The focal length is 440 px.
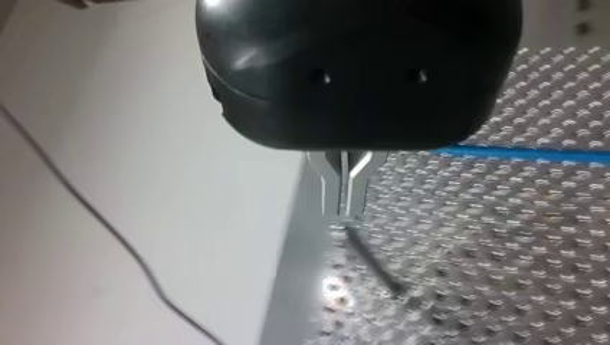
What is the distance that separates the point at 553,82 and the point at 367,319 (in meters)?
0.275

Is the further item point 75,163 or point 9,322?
point 75,163

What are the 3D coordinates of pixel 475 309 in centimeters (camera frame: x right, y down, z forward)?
(13.1, 9.8, 34.8)

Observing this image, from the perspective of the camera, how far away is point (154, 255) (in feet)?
1.559

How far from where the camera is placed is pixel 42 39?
731mm

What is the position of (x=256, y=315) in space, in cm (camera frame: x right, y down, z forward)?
(-4.9, 12.1, 40.8)

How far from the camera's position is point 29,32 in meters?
0.757

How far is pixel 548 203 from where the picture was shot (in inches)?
14.29

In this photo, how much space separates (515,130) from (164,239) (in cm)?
37.1

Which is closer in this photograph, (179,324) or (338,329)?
(338,329)

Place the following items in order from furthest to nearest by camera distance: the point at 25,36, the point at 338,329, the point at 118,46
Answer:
the point at 25,36 → the point at 118,46 → the point at 338,329

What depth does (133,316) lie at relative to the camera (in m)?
0.453

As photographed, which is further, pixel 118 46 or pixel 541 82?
pixel 118 46

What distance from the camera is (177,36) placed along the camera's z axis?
616 millimetres

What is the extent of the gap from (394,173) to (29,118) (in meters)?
0.560

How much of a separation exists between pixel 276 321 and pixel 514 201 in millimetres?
233

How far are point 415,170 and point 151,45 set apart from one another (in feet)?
1.414

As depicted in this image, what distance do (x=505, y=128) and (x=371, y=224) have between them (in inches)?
5.91

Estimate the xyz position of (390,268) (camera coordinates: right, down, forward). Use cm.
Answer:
(7.1, 7.2, 38.4)

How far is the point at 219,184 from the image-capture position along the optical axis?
48.5cm

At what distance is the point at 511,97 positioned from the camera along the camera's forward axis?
41.2 centimetres

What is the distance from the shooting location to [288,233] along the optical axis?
0.430 meters

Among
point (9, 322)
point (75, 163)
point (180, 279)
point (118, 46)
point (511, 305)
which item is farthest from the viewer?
point (118, 46)
